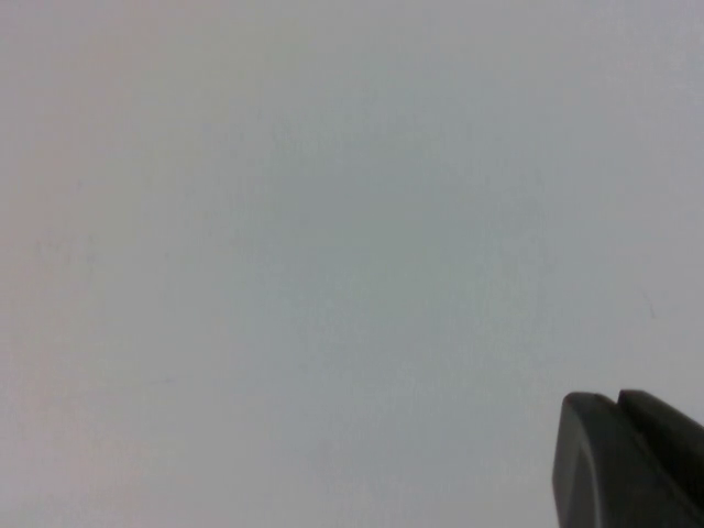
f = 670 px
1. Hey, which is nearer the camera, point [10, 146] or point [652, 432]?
point [652, 432]
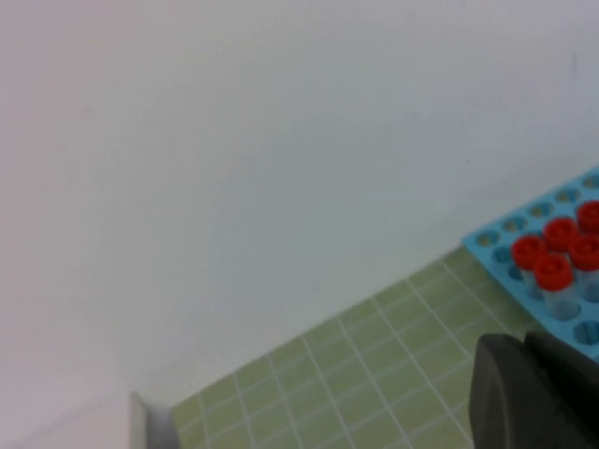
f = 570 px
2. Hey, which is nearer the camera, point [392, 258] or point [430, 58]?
point [430, 58]
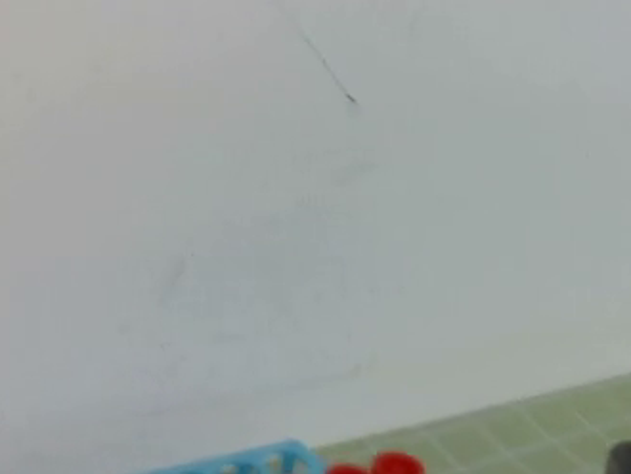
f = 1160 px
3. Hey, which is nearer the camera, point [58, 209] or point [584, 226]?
point [58, 209]
